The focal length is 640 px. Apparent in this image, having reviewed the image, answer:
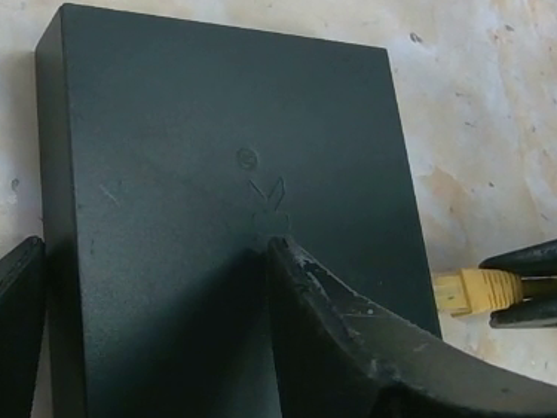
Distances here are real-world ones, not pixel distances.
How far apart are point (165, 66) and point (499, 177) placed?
14.9 cm

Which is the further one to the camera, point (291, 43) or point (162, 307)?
point (291, 43)

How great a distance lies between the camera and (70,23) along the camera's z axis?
140 millimetres

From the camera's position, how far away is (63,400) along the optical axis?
13.4cm

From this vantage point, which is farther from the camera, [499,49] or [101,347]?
[499,49]

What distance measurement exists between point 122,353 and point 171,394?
1.4 centimetres

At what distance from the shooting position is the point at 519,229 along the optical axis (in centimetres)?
25.2

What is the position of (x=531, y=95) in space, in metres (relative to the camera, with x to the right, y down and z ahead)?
(0.098, -0.046, 0.275)

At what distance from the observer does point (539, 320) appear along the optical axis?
0.206 metres

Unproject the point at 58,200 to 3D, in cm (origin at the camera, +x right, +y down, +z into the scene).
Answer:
(-5.0, -0.2, 13.9)

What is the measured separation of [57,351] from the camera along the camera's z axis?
0.138 metres

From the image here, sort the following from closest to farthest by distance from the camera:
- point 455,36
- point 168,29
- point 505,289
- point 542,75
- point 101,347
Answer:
point 101,347 → point 168,29 → point 505,289 → point 455,36 → point 542,75

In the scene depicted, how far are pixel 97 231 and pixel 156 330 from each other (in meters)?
0.024

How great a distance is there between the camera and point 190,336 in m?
0.139

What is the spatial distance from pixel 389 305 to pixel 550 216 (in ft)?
0.389

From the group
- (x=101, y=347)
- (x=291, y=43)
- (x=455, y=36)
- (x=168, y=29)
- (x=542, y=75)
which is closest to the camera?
(x=101, y=347)

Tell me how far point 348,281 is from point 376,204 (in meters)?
0.024

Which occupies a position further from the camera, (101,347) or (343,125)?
(343,125)

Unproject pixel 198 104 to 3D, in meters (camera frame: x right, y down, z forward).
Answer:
(-0.020, -0.025, 0.153)

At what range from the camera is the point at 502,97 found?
0.870 ft

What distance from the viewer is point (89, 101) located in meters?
0.138

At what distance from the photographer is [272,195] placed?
0.159m
